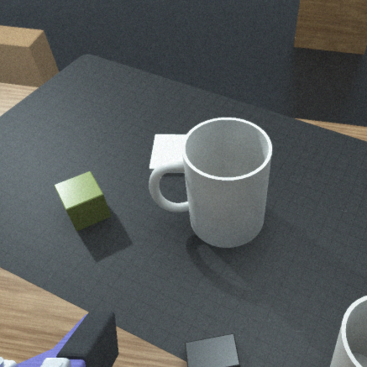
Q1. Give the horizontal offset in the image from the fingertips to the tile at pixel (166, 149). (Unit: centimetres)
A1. 11.7 centimetres to the left

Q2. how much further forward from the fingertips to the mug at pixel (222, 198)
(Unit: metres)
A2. 0.246 metres

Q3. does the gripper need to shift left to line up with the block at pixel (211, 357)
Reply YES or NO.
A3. YES

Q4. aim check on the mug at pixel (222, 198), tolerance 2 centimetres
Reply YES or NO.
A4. NO

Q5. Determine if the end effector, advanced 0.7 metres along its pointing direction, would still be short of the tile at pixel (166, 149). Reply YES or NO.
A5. NO

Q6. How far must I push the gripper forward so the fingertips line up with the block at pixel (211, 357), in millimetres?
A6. 185 millimetres

